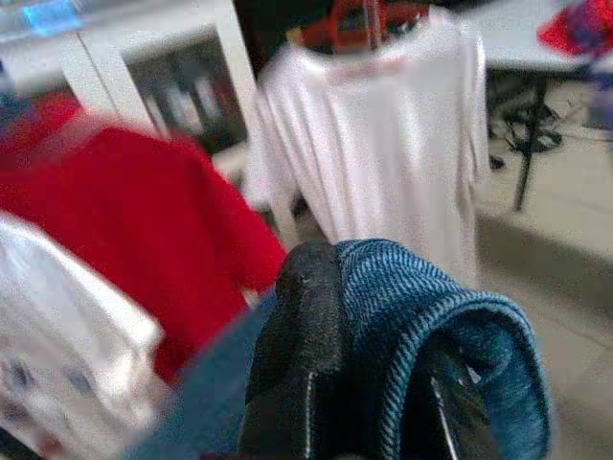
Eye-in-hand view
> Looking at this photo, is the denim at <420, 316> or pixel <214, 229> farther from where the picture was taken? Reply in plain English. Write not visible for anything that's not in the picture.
Pixel <214, 229> sits farther back.
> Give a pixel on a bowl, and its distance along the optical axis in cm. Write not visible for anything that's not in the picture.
not visible
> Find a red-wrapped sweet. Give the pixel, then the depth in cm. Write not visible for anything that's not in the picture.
not visible
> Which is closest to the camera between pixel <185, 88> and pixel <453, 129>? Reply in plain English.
Pixel <453, 129> is closer to the camera.
